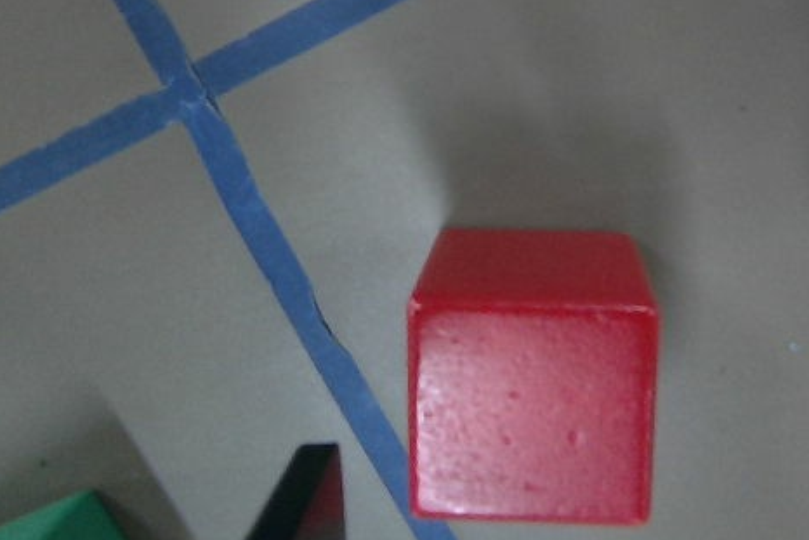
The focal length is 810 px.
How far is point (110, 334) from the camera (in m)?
0.212
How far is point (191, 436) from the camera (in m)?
0.217
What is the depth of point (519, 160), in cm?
20.0
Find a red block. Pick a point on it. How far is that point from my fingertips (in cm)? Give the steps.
Where the fingertips would meet: at (582, 455), depth ≈ 16.0 cm
Red block: at (532, 325), depth ≈ 15.8 cm
Ahead = object depth − fingertip depth = 15.8 − 16.0 = -0.2 cm
Right of the fingertips ≈ -1.0 cm
Down from the fingertips ≈ -2.6 cm
Distance = √(ahead² + right² + down²) = √((-0.2)² + (-1.0)² + (-2.6)²) = 2.8 cm
